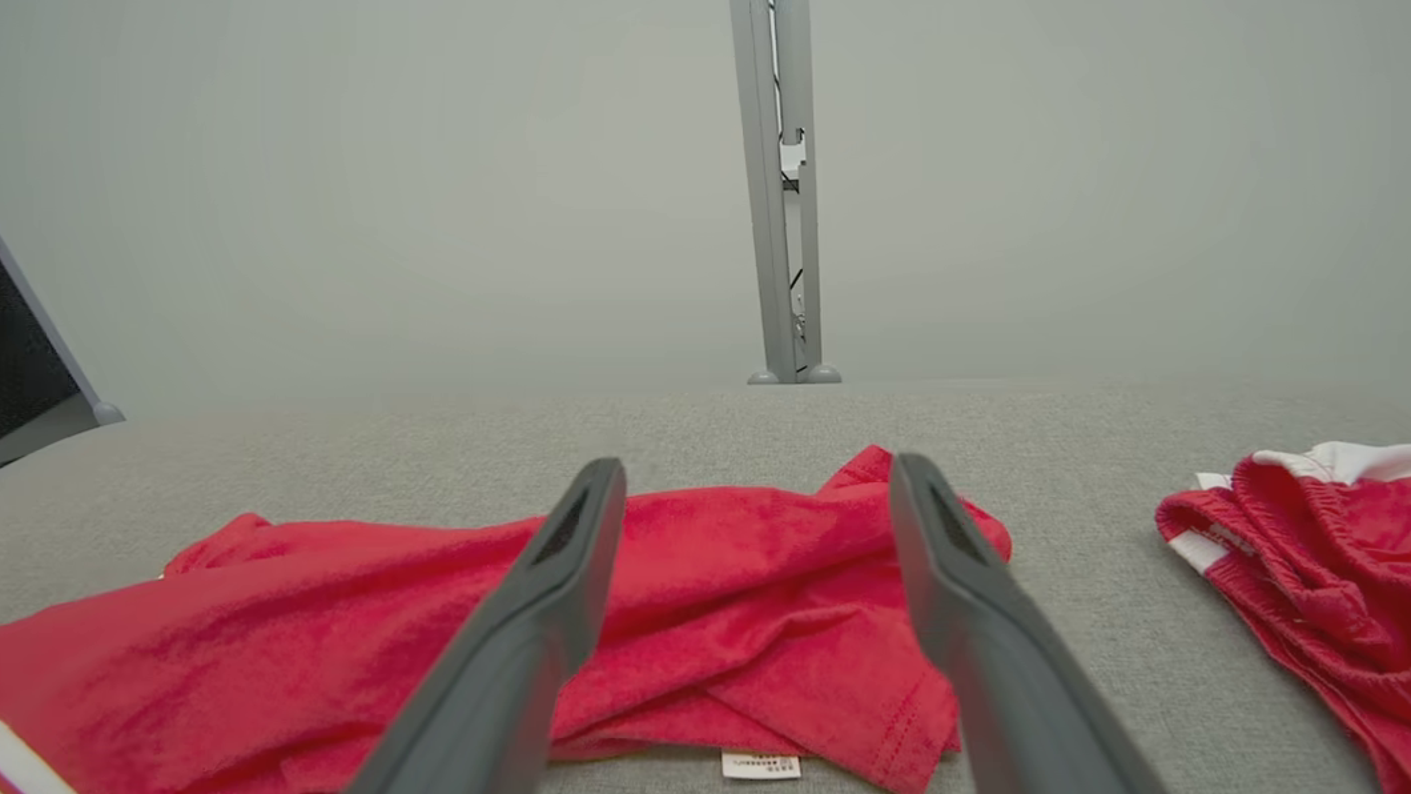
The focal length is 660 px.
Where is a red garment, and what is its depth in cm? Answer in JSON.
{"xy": [1331, 569], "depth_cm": 23.1}
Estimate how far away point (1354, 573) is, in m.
0.222
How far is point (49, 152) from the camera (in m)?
0.741
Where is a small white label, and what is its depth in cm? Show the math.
Pixel: (740, 762)
Opposite edges: (723, 763), (799, 770)
Apparent size = √((799 − 723)² + (770 − 763)²) = 76 px
True size ≈ 2.5 cm
Depth = focal length × true size ÷ apparent size = 660 × 2.5 ÷ 76 = 21.7 cm
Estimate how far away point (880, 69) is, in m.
0.618
